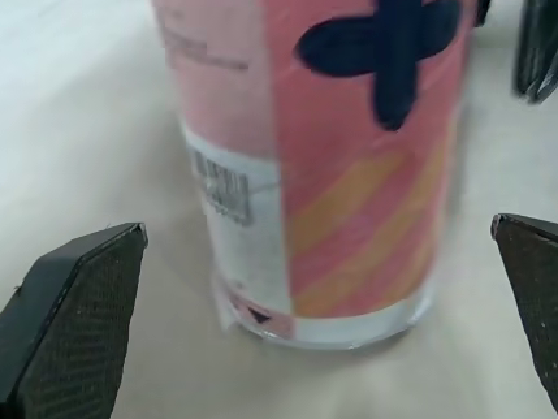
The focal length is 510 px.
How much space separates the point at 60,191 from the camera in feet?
0.599

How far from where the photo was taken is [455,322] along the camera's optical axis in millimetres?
126

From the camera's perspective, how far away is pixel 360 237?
10.0 cm

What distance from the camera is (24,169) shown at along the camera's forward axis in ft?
0.643

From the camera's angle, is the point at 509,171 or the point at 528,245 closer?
the point at 528,245

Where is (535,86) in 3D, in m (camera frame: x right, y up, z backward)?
(0.068, 0.033, -0.131)

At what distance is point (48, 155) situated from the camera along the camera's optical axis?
0.659ft

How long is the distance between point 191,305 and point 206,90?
0.072m

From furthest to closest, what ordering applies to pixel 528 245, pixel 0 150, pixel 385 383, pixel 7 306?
pixel 0 150 > pixel 385 383 > pixel 528 245 > pixel 7 306

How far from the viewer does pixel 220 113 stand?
0.086 metres

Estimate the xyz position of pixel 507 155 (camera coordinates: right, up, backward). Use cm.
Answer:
(7.8, 1.9, -17.1)

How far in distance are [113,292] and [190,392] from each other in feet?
0.144

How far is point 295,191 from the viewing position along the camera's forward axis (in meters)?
0.092

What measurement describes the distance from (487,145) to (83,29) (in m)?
0.242

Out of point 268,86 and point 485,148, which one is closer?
point 268,86

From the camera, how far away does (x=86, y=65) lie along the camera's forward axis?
261 millimetres

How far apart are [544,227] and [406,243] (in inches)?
1.12

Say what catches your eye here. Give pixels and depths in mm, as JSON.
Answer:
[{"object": "tube", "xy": [316, 102], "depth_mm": 80}]
